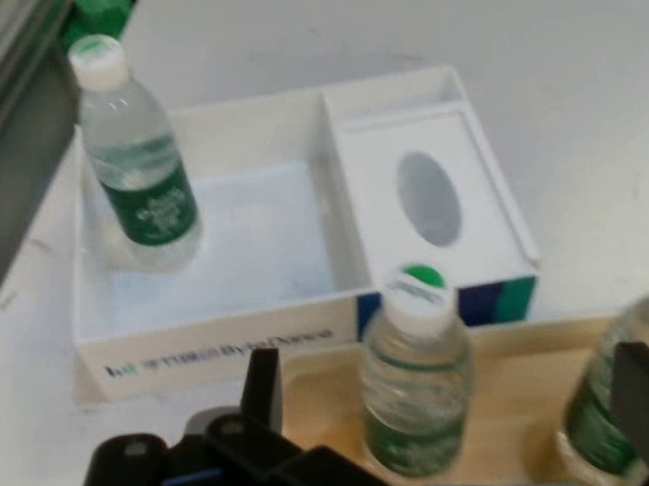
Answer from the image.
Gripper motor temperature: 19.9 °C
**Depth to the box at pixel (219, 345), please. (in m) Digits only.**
0.484

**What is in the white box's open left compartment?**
A bottle with a green label

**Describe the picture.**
A black gripper is over a pale table with a white divided box, a light brown tray and three clear bottles with green labels.

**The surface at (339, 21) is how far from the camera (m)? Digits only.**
0.755

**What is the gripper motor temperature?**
19.9 °C

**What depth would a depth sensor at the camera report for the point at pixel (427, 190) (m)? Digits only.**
0.526

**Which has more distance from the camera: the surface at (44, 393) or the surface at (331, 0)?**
surface at (331, 0)

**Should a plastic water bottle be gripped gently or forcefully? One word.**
Gently

